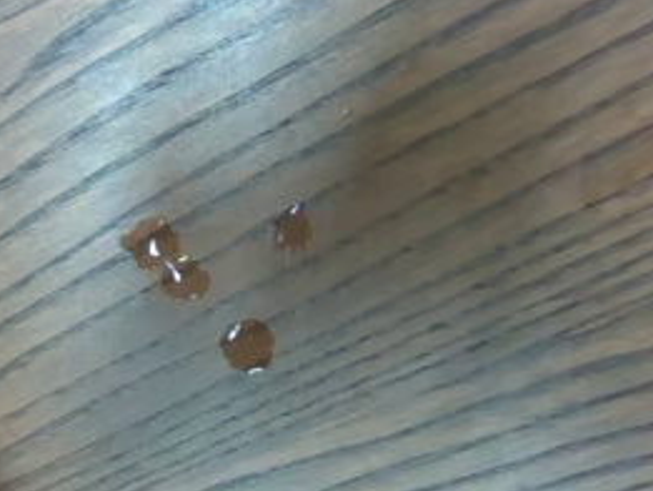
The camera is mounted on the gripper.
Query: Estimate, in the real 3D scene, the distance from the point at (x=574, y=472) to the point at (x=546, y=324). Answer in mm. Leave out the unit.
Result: 40
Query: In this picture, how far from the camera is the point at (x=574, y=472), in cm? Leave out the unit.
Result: 21.1
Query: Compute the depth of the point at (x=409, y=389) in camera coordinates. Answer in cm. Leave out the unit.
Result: 20.5
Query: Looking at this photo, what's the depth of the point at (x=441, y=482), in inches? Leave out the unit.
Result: 8.3
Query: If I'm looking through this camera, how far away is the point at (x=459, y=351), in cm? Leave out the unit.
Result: 20.3
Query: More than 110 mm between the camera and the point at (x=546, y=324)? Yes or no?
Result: Yes.
